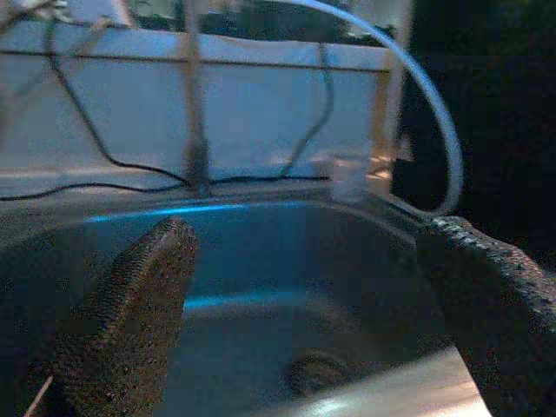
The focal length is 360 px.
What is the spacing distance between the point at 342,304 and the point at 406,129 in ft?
0.929

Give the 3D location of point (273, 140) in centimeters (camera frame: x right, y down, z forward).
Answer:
(-1.2, -12.0, 61.8)

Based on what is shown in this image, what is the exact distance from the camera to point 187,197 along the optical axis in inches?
21.39

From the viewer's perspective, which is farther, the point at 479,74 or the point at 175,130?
the point at 175,130

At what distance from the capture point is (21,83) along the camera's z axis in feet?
1.519

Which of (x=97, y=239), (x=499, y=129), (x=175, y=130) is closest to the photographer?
(x=499, y=129)

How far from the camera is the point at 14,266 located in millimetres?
390

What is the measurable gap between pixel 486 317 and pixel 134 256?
0.076 meters

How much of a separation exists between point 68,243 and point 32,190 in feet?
0.442

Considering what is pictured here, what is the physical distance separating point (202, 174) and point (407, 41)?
35.8cm

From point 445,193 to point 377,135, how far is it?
24.9 centimetres

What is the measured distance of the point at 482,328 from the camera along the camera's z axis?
7.4 centimetres

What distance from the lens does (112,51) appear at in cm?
48.0

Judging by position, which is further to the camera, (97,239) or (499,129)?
(97,239)

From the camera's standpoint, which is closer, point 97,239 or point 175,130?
point 97,239

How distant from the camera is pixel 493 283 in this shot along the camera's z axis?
70 millimetres

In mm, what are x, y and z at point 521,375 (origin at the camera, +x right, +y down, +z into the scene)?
(44, 30, 63)

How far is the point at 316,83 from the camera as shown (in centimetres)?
60.1

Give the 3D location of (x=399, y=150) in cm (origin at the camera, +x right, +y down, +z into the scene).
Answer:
(18.6, -9.1, 54.7)

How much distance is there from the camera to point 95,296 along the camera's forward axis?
0.066 metres

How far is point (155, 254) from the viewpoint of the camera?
7.7 centimetres

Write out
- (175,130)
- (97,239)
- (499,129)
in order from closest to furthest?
(499,129), (97,239), (175,130)
